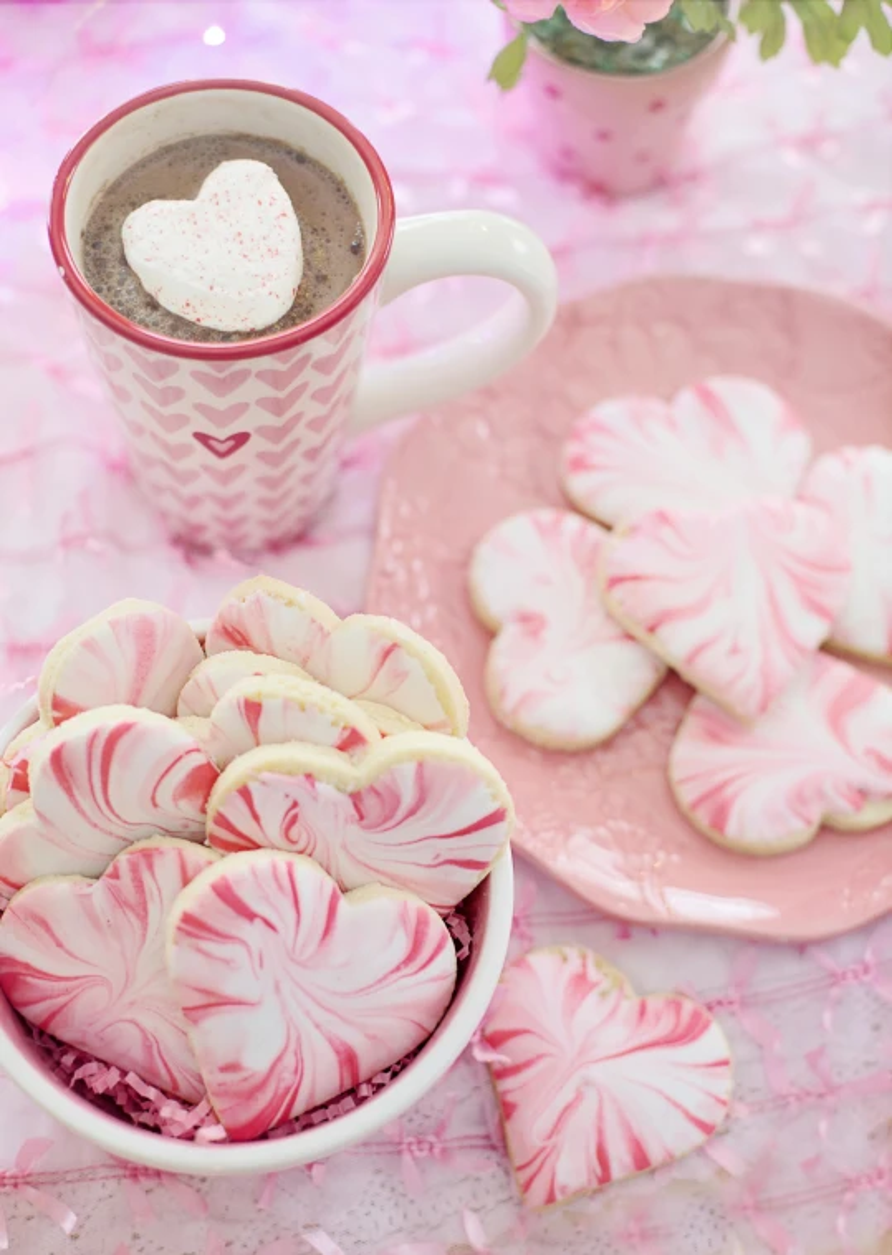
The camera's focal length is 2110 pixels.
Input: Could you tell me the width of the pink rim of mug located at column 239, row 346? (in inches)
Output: about 3.7 inches
